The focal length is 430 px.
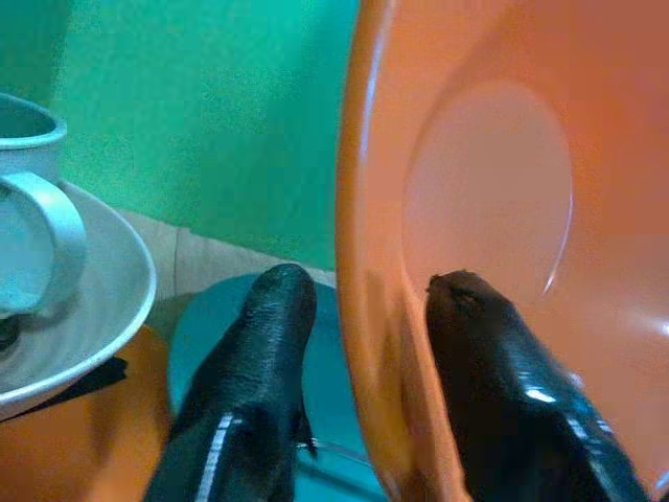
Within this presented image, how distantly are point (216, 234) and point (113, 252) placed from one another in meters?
0.184

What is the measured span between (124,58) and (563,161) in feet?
0.976

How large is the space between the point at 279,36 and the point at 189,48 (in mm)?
68

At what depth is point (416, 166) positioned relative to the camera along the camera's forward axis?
0.111m

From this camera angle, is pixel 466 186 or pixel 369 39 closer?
pixel 369 39

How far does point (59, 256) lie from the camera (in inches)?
5.97

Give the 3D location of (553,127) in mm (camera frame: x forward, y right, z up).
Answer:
(145, 74, 43)

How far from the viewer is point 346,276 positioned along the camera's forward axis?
0.082m

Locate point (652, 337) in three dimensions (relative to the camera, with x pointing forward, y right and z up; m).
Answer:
(0.161, 0.119, -0.032)

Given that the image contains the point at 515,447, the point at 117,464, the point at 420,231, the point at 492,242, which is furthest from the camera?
the point at 117,464

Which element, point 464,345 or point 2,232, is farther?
point 2,232

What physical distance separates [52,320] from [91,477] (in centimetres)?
7.4

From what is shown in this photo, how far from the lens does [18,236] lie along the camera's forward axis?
0.499 feet

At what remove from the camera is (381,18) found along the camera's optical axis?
0.229 feet

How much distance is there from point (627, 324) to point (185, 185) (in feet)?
1.080

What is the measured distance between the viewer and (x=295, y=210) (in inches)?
16.46

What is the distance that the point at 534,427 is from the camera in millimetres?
60

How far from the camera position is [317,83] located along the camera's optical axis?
0.358 m

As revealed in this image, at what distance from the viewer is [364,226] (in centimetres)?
8.0

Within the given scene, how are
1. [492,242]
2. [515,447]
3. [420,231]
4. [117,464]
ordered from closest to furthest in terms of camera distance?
[515,447] → [420,231] → [492,242] → [117,464]

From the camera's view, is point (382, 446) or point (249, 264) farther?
point (249, 264)

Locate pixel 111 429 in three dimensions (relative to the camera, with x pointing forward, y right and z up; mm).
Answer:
(201, -108, -84)

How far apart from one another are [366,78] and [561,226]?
122 mm
